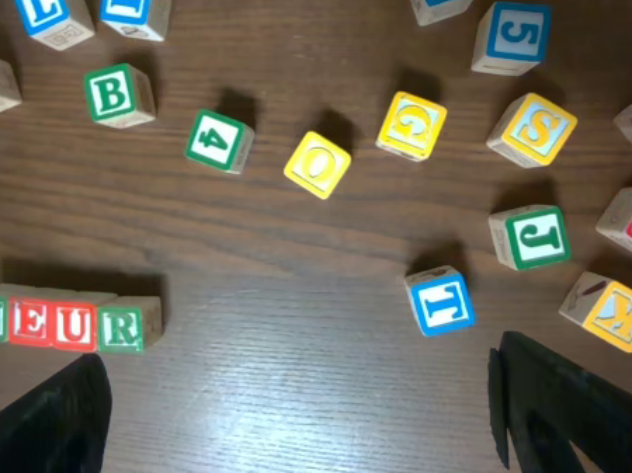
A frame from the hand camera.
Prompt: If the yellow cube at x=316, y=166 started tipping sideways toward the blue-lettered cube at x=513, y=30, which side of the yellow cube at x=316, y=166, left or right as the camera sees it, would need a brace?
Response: right

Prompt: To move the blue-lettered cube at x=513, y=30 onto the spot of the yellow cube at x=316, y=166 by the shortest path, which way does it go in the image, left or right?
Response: left

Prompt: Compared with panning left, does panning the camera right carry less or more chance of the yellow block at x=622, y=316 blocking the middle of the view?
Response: more

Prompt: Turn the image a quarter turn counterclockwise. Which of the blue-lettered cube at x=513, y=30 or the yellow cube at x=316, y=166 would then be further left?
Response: the blue-lettered cube

